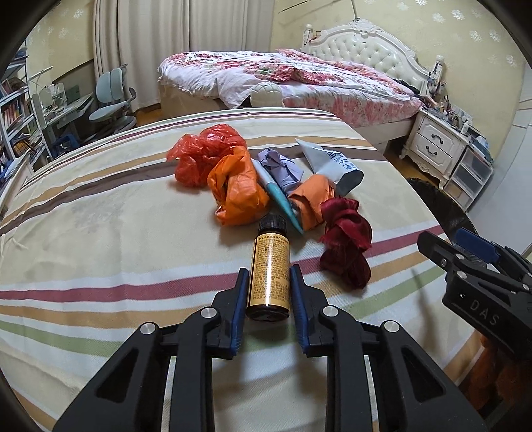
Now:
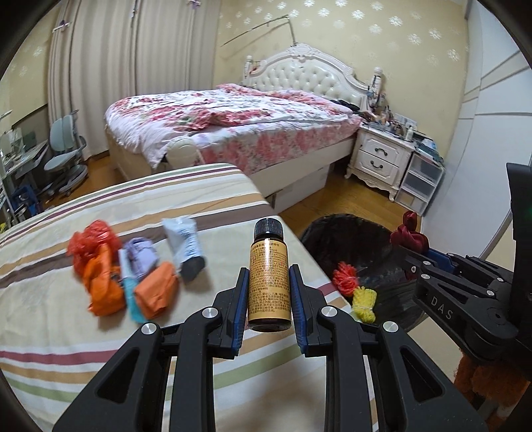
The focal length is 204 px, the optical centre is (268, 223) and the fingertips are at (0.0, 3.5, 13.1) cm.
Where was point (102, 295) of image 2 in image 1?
[247, 196]
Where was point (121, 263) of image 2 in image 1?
[258, 169]
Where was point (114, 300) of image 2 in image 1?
[261, 205]
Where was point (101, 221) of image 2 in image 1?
[227, 125]
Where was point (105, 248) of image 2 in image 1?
[242, 149]
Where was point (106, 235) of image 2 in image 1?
[237, 138]
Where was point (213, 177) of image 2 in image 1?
[318, 119]
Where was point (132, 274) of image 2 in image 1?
[274, 181]
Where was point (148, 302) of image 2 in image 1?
[315, 209]
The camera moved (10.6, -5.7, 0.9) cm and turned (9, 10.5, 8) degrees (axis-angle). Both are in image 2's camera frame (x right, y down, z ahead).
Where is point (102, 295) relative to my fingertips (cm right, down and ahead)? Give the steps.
Same point in image 1: (247, 196)
Lens distortion: too large to triangulate
Depth: about 12.6 cm
Right of the camera: about -14.6 cm
Down from the camera: about 6.3 cm
From the fingertips = (right, down, depth) - fingertips = (-14.6, 6.3, 12.6) - (0.0, 3.5, 13.1) = (-14.6, 2.8, -0.5) cm
Between the fingers? no
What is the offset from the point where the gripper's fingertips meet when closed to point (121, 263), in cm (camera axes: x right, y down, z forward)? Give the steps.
Same point in image 1: (258, 169)
Lens distortion: too large to triangulate
Depth: about 16.8 cm
Right of the camera: about -15.2 cm
Down from the camera: about 4.1 cm
From the fingertips = (right, down, depth) - fingertips = (-15.2, 4.1, 16.8) - (0.0, 3.5, 13.1) = (-15.2, 0.6, 3.7) cm
Between the fingers? no
